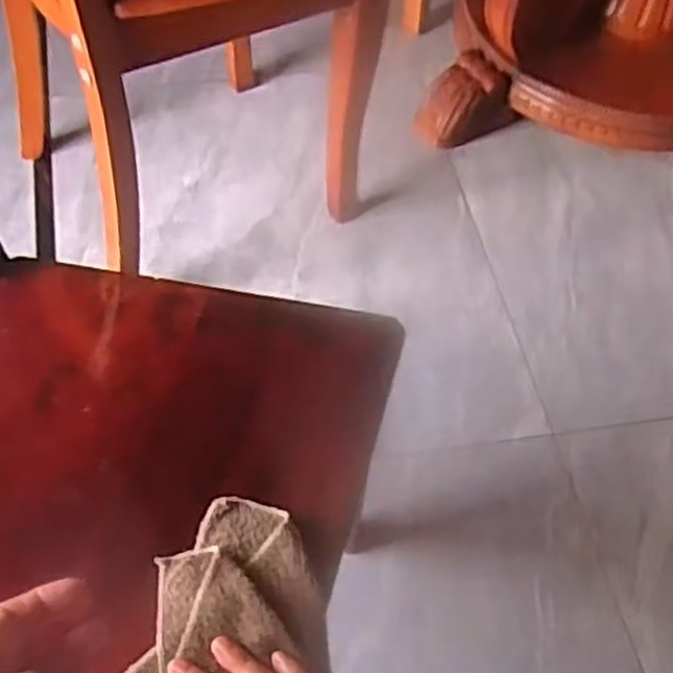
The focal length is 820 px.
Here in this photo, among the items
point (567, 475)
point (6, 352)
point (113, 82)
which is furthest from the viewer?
point (567, 475)

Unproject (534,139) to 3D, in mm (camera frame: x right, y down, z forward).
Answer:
(305, -296, 1397)

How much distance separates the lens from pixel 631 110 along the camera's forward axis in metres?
1.405

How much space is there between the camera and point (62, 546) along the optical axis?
21.09 inches

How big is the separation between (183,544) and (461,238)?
2.758 feet

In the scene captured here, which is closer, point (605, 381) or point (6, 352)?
point (6, 352)

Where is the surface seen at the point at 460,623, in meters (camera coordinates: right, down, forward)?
(0.145, 0.336, 0.924)

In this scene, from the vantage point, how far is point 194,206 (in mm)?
1276

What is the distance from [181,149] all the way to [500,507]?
75.9cm

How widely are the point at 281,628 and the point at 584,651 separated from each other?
1.801 ft

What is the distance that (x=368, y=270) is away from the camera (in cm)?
121.6

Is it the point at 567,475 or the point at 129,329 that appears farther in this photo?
the point at 567,475

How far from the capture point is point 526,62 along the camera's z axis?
52.78 inches

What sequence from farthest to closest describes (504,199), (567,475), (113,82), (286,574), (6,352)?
1. (504,199)
2. (567,475)
3. (113,82)
4. (6,352)
5. (286,574)

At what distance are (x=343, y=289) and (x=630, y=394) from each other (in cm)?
41.0

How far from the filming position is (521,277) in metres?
1.244

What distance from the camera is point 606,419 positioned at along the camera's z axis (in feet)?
3.607

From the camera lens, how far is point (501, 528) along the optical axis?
99.1cm

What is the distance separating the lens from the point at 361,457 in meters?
0.596

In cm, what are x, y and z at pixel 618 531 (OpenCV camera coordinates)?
(34.3, 24.3, 100.5)

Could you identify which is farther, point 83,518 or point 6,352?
point 6,352

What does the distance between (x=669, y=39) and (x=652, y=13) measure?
4.6cm

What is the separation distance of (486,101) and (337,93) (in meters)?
0.354
